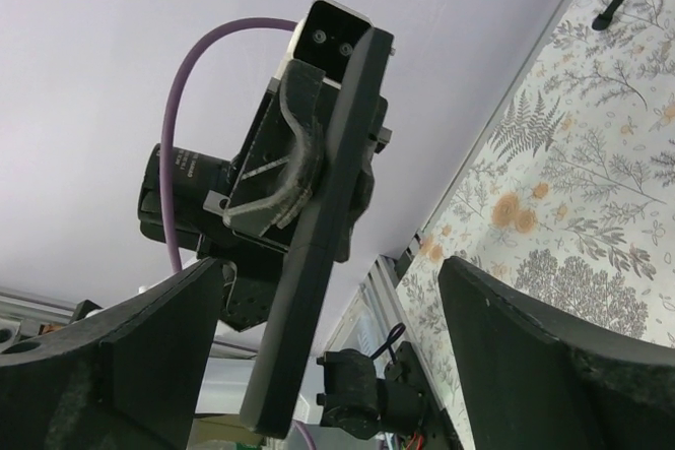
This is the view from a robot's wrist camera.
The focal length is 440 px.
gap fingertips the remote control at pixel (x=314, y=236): 0.016 metres
